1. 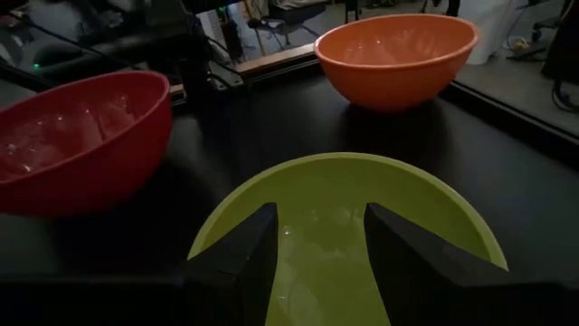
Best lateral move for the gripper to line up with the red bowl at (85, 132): left.
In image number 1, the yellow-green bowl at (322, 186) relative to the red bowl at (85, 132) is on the right.
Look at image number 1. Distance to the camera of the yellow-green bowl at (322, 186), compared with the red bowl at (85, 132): closer.
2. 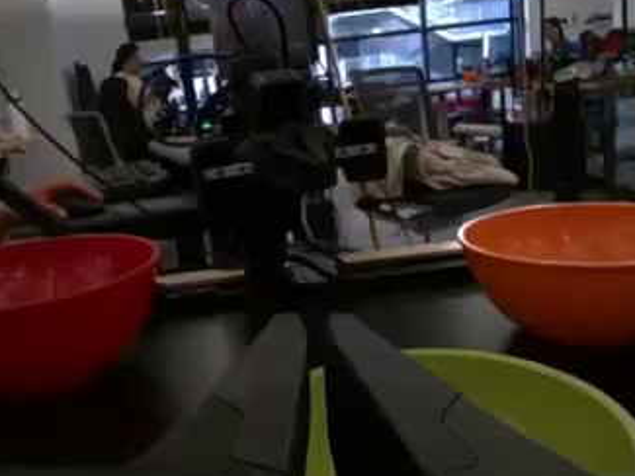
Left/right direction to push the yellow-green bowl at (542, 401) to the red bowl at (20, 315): left.
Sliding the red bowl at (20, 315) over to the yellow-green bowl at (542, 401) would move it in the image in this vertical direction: down.
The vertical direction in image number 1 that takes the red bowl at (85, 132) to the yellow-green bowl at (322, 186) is down.
